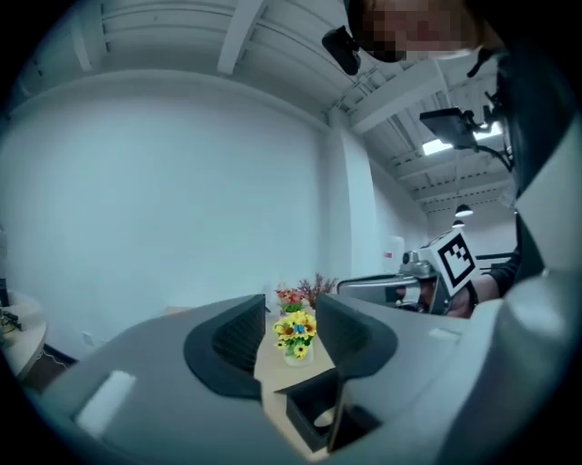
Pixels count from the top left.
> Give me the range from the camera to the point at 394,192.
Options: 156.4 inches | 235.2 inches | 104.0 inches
104.0 inches
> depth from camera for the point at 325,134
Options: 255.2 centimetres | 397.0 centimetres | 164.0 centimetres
164.0 centimetres
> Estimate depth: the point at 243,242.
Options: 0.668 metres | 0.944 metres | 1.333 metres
0.944 metres
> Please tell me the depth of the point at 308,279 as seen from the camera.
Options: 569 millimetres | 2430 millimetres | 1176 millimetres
1176 millimetres
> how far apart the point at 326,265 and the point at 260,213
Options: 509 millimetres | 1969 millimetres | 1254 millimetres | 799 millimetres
799 millimetres
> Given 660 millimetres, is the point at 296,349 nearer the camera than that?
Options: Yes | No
Yes
